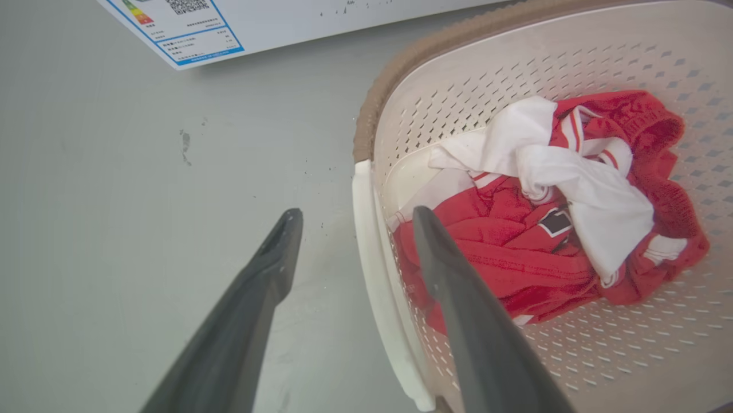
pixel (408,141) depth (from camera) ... 10.4 inches
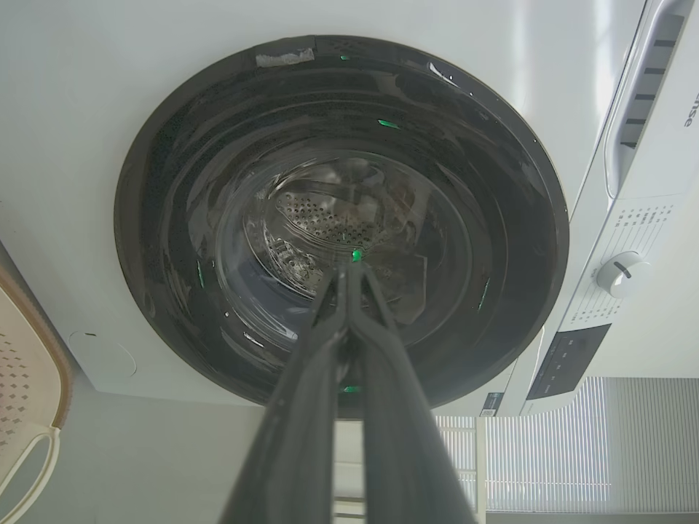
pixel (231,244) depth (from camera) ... 17.6 inches
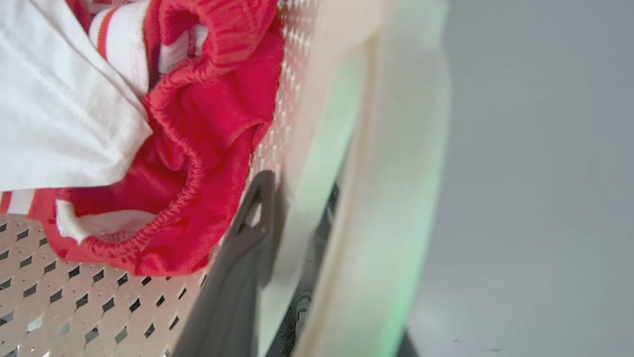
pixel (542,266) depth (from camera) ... 19.8 inches
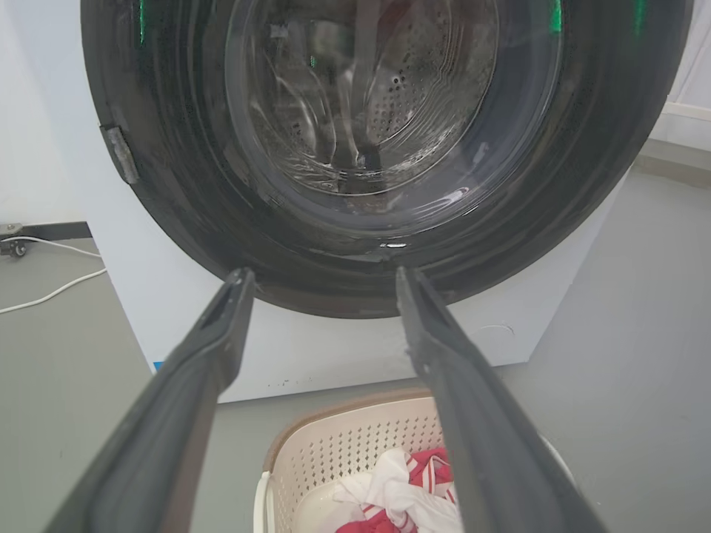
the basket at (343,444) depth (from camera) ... 18.7 inches
